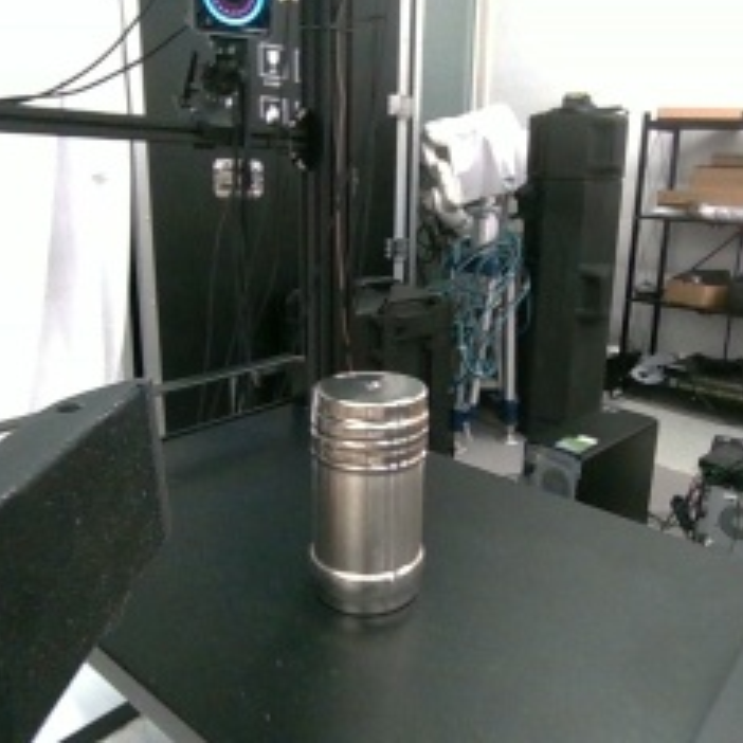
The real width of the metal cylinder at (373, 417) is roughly 4 centimeters.
